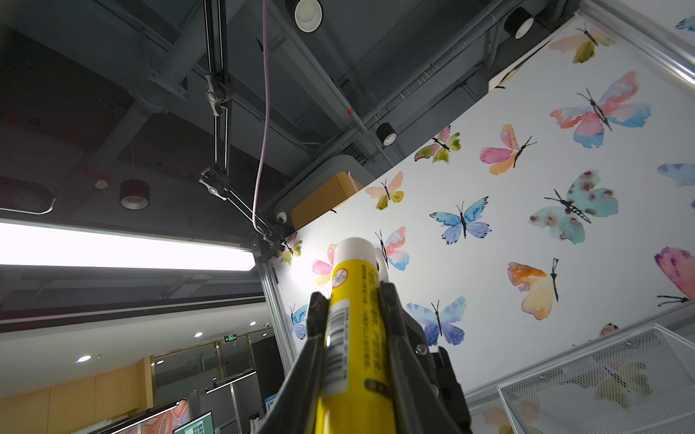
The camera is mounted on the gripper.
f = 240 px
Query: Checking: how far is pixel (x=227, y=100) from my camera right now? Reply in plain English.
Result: About 490 mm from the camera.
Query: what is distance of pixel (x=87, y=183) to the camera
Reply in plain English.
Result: Approximately 1861 mm.
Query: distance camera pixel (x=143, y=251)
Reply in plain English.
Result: Roughly 524 mm from the viewpoint.
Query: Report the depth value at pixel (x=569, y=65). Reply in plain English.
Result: It's roughly 550 mm from the lens.
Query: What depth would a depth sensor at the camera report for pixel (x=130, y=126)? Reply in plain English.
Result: Approximately 1527 mm.
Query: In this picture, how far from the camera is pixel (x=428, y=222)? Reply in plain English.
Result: 648 mm, roughly.
